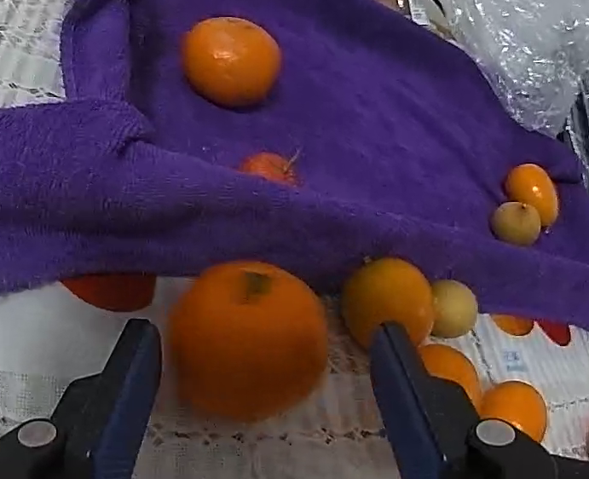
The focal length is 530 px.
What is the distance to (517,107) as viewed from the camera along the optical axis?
0.374 m

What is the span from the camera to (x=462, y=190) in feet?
0.957

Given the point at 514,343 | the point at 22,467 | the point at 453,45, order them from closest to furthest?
the point at 22,467
the point at 514,343
the point at 453,45

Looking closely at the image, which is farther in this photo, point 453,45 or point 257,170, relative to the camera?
point 453,45

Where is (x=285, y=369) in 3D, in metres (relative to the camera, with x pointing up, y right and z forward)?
(-0.031, -0.002, 0.123)

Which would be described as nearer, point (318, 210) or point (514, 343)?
point (318, 210)

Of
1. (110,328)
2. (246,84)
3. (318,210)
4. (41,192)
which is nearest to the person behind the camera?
(41,192)

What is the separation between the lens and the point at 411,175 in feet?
0.883

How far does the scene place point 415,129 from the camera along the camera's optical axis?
30.8 centimetres

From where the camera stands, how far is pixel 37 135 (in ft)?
0.375

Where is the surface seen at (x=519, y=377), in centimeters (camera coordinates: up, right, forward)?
(-6.6, 10.6, 22.6)

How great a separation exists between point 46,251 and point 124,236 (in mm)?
22

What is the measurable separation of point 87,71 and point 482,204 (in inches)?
9.09

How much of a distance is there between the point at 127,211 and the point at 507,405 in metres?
0.143

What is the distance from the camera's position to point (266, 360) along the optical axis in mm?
121

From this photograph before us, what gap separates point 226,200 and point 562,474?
106 mm

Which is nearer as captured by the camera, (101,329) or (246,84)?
(101,329)

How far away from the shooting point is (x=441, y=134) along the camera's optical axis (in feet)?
1.042

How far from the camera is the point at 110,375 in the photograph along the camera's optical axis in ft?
0.304

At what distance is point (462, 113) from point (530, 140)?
2.33 inches

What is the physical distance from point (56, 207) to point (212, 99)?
10.7 centimetres

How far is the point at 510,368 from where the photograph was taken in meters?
0.226

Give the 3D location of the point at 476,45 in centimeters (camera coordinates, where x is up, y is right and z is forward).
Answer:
(14.8, 14.3, 37.0)
